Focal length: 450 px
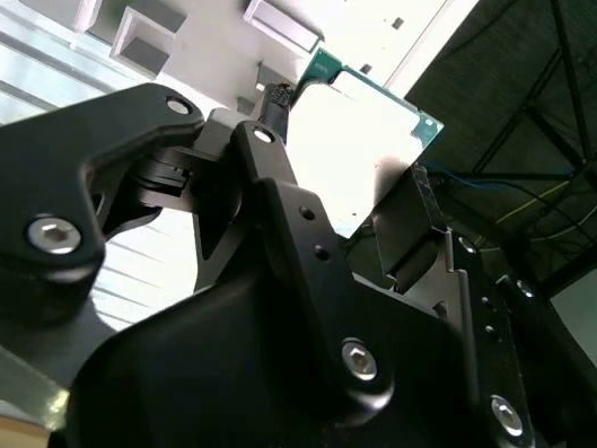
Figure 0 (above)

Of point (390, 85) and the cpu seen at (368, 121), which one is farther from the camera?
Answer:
point (390, 85)
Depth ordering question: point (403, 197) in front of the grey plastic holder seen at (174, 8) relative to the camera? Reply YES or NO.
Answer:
YES
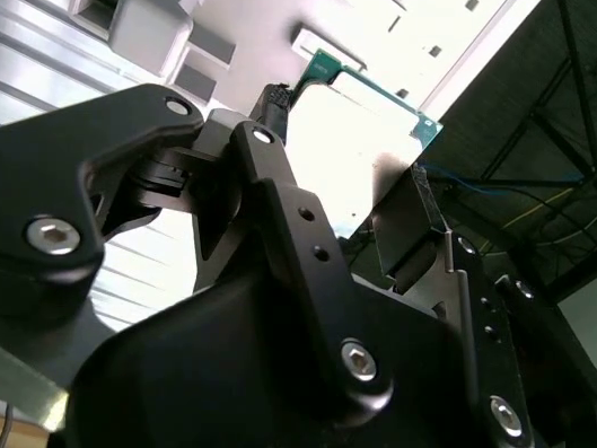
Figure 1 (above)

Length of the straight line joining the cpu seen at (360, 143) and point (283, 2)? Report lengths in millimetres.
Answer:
around 215 mm
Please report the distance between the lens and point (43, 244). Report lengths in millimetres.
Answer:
around 62 mm
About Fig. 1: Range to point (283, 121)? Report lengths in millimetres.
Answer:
around 129 mm
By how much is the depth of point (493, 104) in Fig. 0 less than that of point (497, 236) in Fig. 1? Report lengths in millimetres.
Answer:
248 mm
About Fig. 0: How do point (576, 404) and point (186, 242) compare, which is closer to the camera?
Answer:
point (576, 404)
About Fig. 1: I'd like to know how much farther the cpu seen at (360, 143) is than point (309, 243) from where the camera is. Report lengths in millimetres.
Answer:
around 60 mm
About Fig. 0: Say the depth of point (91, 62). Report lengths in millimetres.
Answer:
around 346 mm
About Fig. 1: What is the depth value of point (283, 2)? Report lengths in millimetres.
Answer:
around 314 mm
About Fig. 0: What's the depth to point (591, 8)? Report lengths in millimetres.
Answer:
around 1084 mm
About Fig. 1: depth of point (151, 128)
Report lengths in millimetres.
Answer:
around 95 mm
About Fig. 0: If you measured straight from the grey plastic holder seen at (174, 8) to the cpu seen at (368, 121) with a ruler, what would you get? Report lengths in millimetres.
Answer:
around 239 mm
